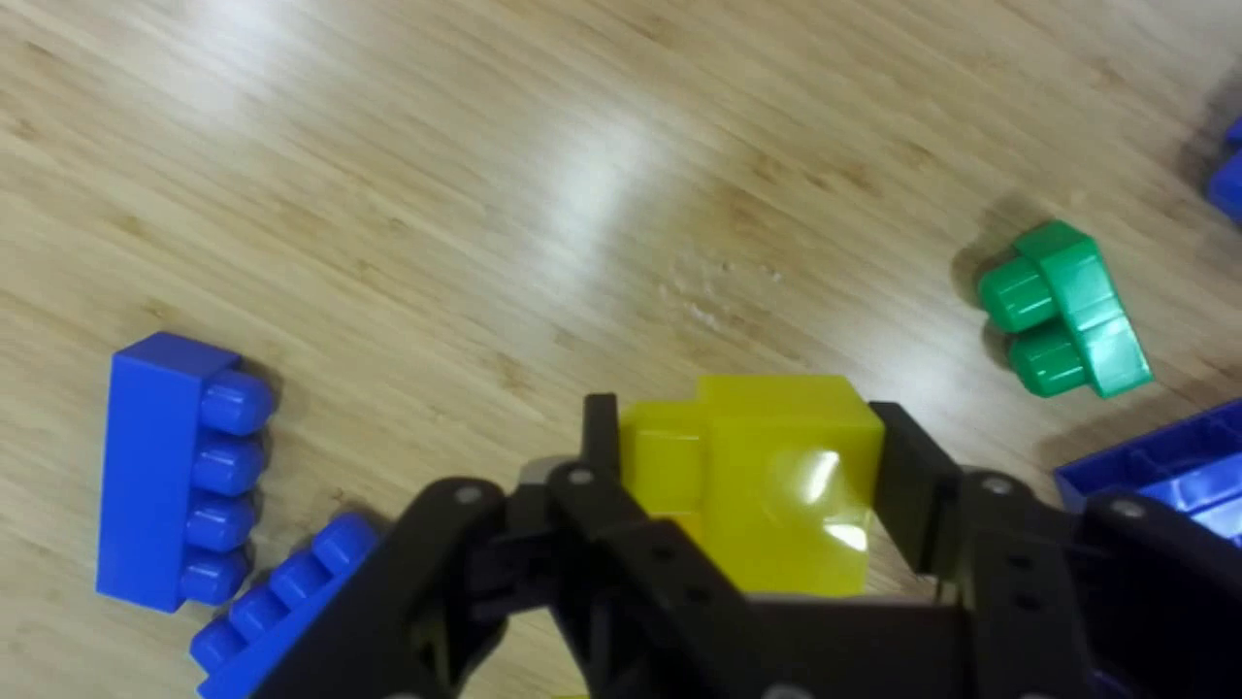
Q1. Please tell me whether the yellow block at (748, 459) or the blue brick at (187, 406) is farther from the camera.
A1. the blue brick

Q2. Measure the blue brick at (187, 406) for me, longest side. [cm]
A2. I'd say 12.9 cm.

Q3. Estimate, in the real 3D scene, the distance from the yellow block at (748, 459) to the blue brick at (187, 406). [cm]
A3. They're about 25.2 cm apart.

